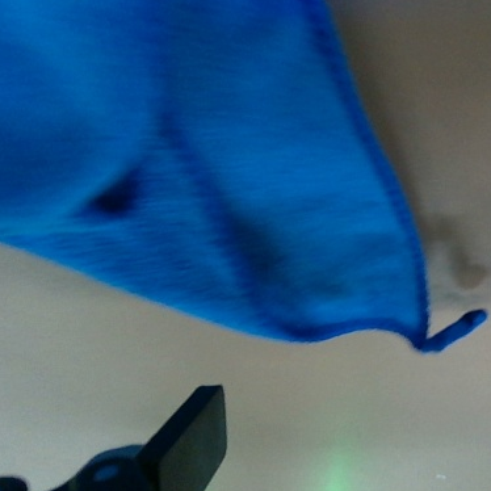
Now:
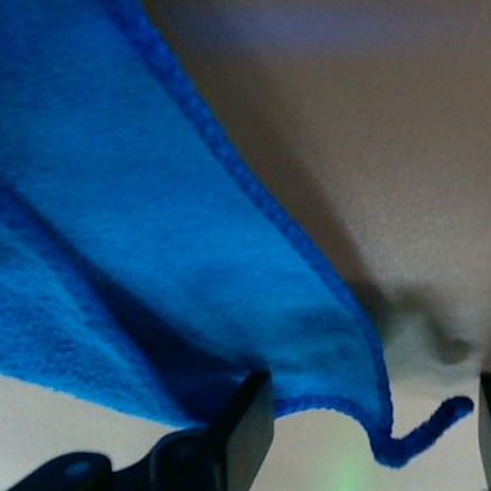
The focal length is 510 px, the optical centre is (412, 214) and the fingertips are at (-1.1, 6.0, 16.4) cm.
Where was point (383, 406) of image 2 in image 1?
[421, 315]
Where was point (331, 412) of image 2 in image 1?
[372, 332]
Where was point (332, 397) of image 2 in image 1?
[374, 318]
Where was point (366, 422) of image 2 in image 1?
[405, 331]
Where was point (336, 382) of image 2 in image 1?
[380, 304]
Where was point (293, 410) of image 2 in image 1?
[341, 332]
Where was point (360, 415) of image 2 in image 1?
[399, 328]
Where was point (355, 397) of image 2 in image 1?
[394, 315]
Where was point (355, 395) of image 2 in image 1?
[394, 314]
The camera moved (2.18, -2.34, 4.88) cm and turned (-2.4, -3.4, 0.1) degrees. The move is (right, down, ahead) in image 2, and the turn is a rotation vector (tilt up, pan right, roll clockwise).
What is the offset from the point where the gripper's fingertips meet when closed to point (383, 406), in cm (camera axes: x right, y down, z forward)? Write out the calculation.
Same point in image 1: (421, 315)
Lens distortion: small
Without the rotation = (421, 315) rotated by (2.4, 3.4, -0.1) degrees = (451, 293)
Disparity in y = 293 - 406 = -113 px
Pixels from centre = 293 - 214 = 79 px
Depth = (focal length × move down - pixels from centre × move ahead) / disparity = (510 × (-2.34) - 79 × 4.88) / (-113) = (-1193.4 - 385.52) / (-113) = -1578.92 / (-113) = 14.0 cm
Right of the camera = (x - centre x) × depth / focal length = (383 - 412) × 14.0 / 510 = -0.8 cm
Down from the camera = (y - centre y) × depth / focal length = (406 - 214) × 14.0 / 510 = 5.3 cm
Offset = (right, down, depth) - fingertips = (-0.8, 5.3, 14.0) - (-1.1, 6.0, 16.4) = (0.3, -0.7, -2.4) cm
Between the fingers? yes
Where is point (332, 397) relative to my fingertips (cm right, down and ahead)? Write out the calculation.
Same point in image 1: (374, 318)
Lens distortion: small
Without the rotation = (374, 318) rotated by (2.4, 3.4, -0.1) degrees = (405, 296)
Disparity in y = 296 - 397 = -101 px
Pixels from centre = 296 - 214 = 82 px
Depth = (focal length × move down - pixels from centre × move ahead) / disparity = (510 × (-2.34) - 82 × 4.88) / (-101) = (-1193.4 - 400.16) / (-101) = -1593.56 / (-101) = 15.8 cm
Right of the camera = (x - centre x) × depth / focal length = (332 - 412) × 15.8 / 510 = -2.5 cm
Down from the camera = (y - centre y) × depth / focal length = (397 - 214) × 15.8 / 510 = 5.7 cm
Offset = (right, down, depth) - fingertips = (-2.5, 5.7, 15.8) - (-1.1, 6.0, 16.4) = (-1.4, -0.3, -0.6) cm
Between the fingers? yes
